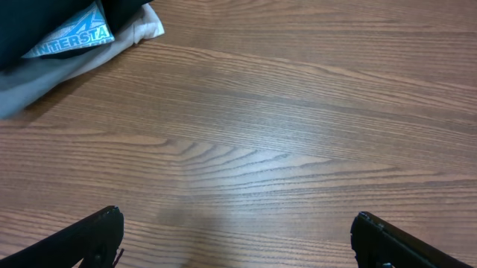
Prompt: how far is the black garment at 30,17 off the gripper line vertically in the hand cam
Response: up by 7.2 cm

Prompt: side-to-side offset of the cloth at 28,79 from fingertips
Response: left by 26.7 cm

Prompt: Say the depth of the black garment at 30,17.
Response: 24.8 cm

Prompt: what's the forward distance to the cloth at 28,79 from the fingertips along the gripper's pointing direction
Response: 23.2 cm

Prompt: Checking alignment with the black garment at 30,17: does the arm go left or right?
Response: left

